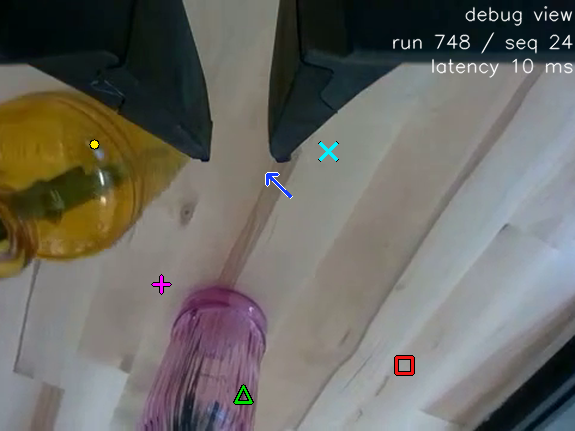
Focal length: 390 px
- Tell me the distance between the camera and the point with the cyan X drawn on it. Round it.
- 0.22 m
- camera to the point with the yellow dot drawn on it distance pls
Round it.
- 0.15 m
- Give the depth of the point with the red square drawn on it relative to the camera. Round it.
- 0.29 m
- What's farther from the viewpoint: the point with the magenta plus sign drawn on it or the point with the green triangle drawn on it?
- The point with the magenta plus sign drawn on it
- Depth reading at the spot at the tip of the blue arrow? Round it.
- 0.23 m
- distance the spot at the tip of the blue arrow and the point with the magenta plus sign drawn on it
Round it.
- 0.11 m
